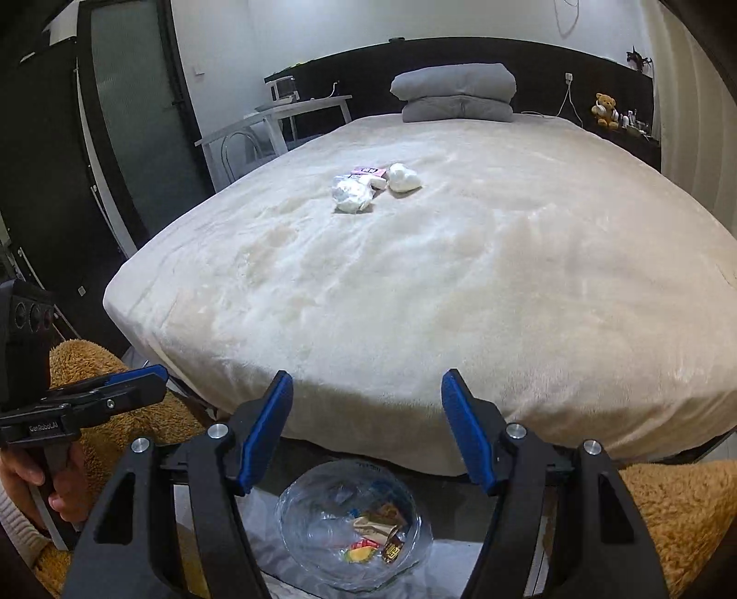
- distance camera to the point at [216, 315]: 11.8 in
- distance camera to the point at [606, 314]: 7.1 in
- distance camera to the point at [514, 315]: 8.1 in
- distance camera to the point at [447, 530]: 16.7 in
- distance camera to the point at [256, 158]: 66.1 in
- distance camera to the point at [530, 379]: 7.1 in
